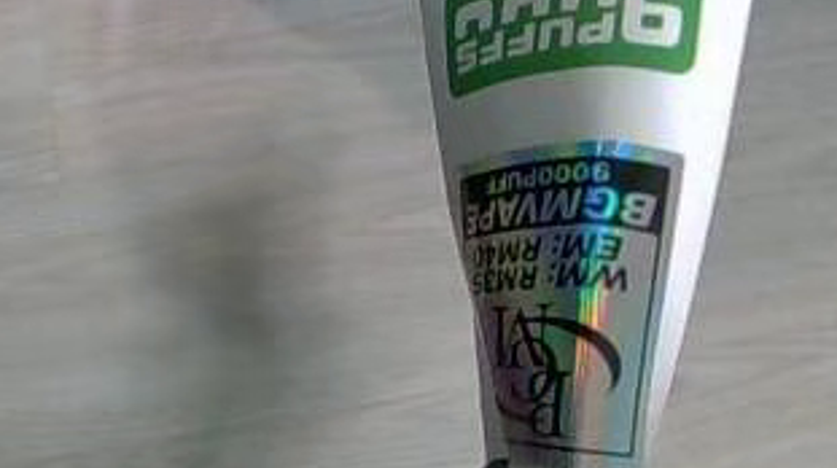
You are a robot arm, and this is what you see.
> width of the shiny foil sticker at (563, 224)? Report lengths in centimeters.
1.3 centimeters
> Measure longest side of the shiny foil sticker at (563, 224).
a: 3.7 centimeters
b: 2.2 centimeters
b
